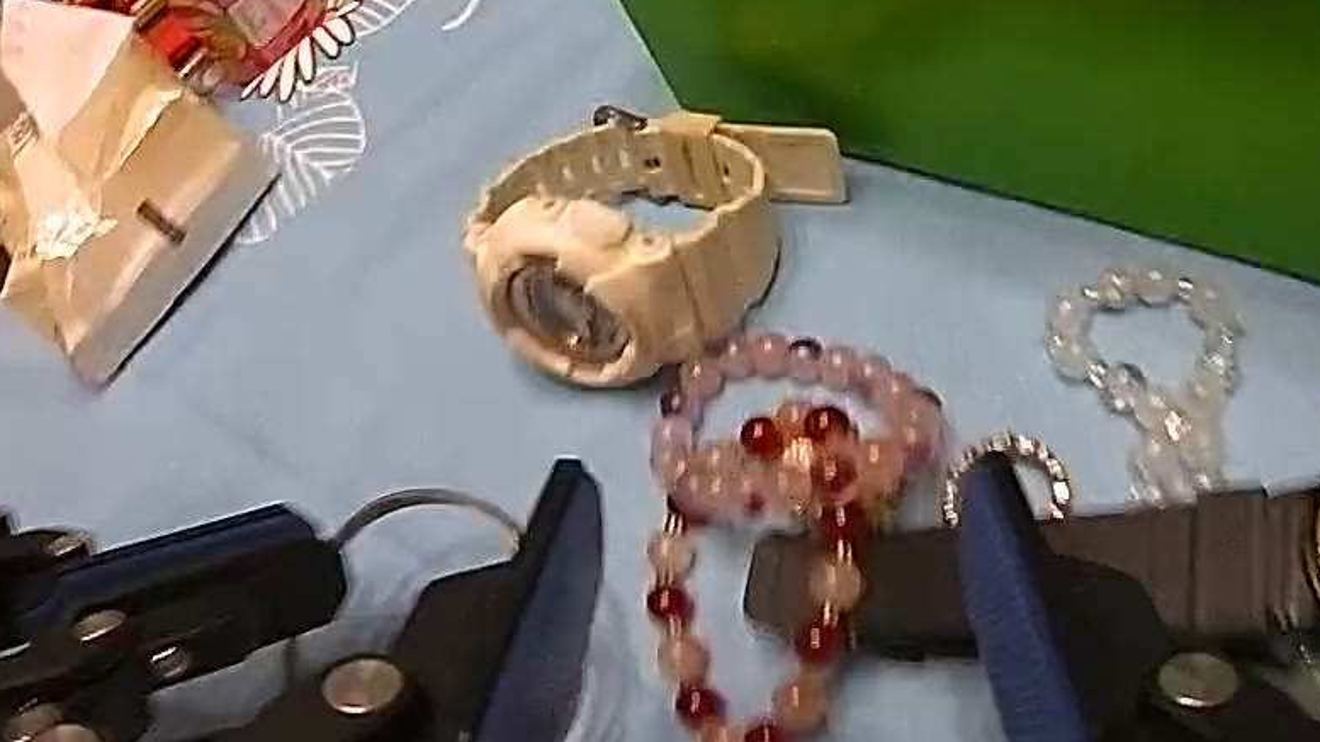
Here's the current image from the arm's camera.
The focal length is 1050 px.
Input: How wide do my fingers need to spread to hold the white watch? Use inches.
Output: 3.2 inches.
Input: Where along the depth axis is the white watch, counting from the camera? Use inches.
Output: 7.6 inches.
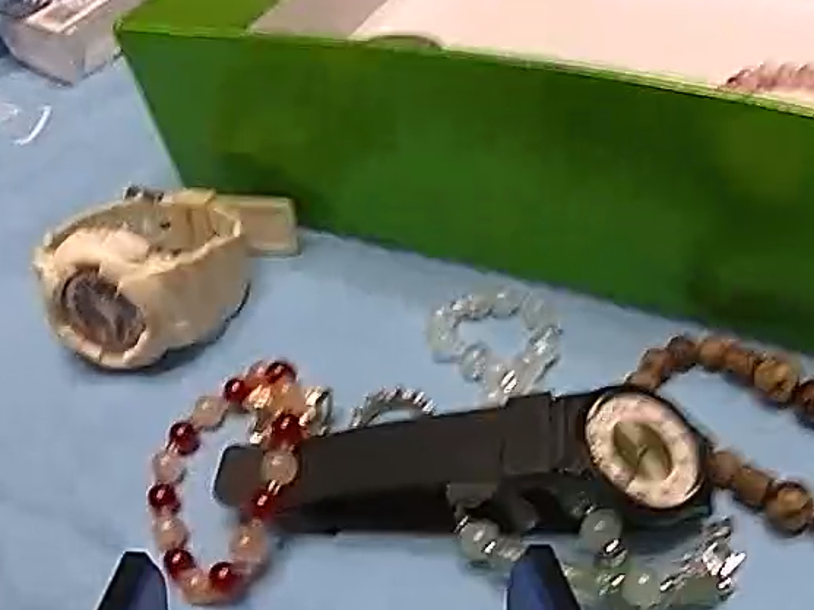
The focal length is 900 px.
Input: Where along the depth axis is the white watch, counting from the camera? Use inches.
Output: 9.6 inches.
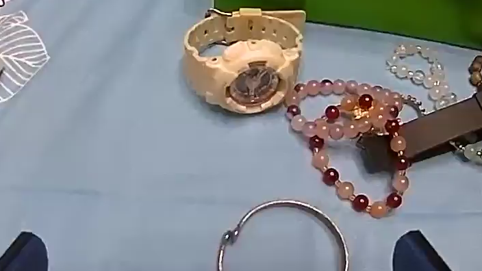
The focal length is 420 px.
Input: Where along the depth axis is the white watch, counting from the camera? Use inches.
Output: 8.4 inches.
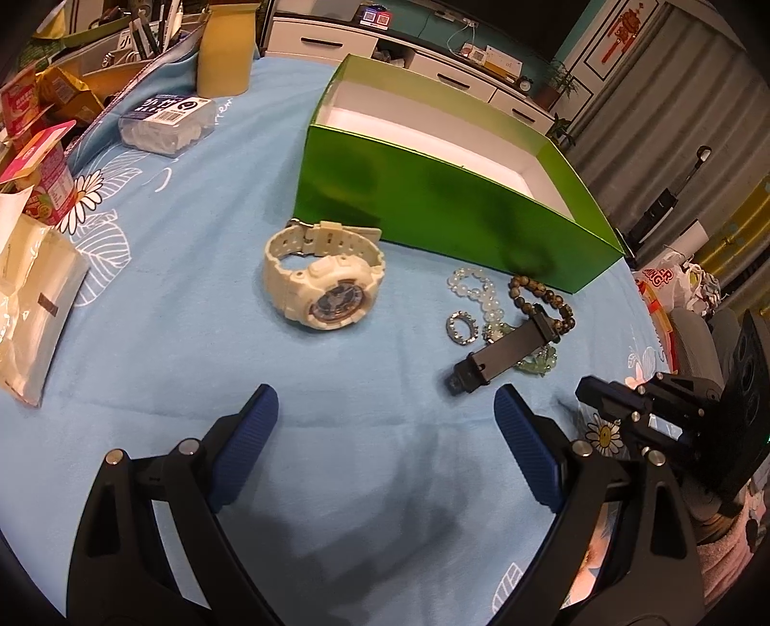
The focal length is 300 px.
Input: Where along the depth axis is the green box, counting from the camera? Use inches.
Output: 5.6 inches.
